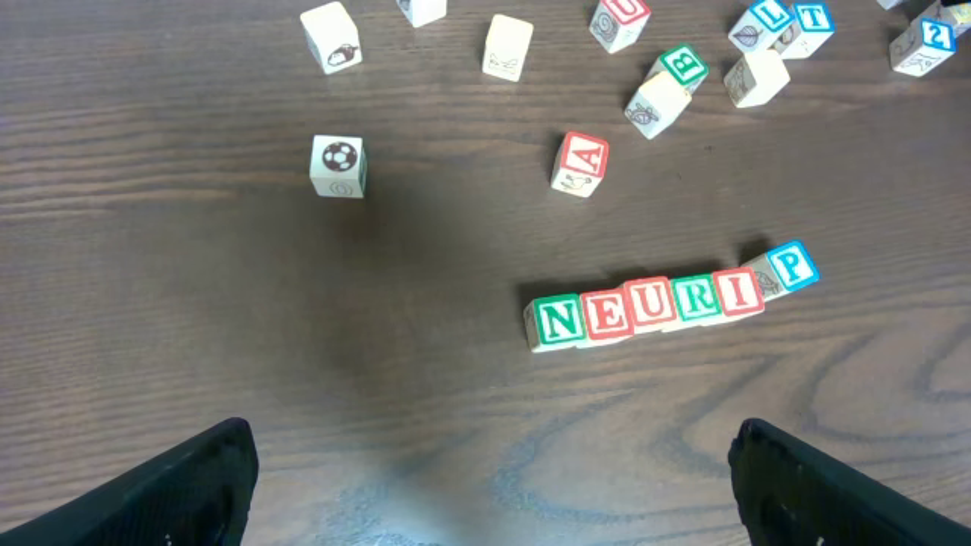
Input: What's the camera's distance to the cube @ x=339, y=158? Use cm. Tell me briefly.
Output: From the lens, the cube @ x=339, y=158 is about 30.8 cm away.
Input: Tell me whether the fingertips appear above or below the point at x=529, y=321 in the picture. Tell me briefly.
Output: In the picture, the fingertips are below the point at x=529, y=321.
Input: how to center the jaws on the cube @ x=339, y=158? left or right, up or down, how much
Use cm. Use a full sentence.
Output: Lining up the fingers on the cube @ x=339, y=158 means moving them 9.4 cm to the left and 0.2 cm up.
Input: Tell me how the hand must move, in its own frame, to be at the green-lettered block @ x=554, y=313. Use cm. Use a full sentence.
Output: Go 3.9 cm to the right, 8.0 cm down and 18.6 cm forward.
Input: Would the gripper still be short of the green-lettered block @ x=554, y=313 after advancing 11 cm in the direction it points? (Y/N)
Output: Y
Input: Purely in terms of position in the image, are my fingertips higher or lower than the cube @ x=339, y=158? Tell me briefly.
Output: The fingertips are lower in the image.
